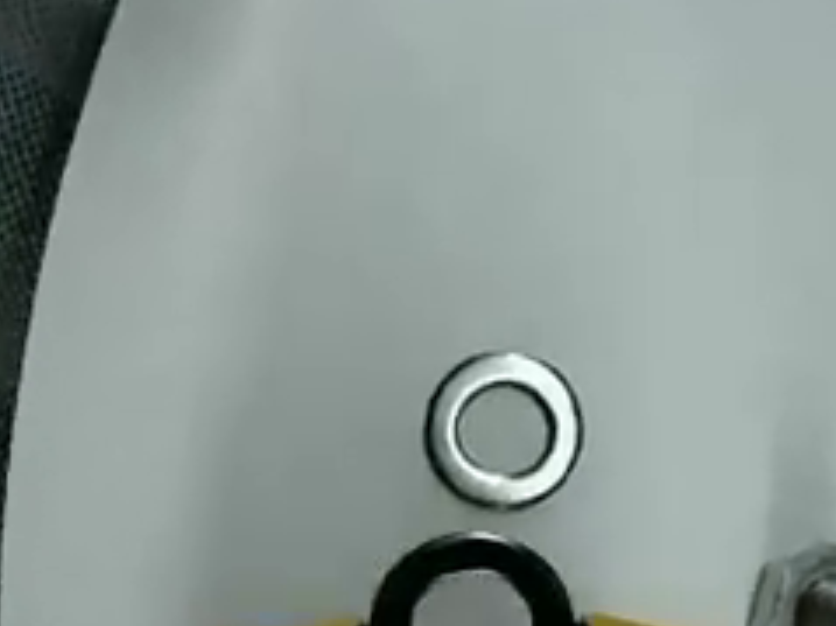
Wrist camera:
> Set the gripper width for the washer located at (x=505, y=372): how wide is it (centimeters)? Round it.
4 centimetres
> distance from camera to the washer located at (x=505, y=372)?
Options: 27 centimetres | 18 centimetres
18 centimetres
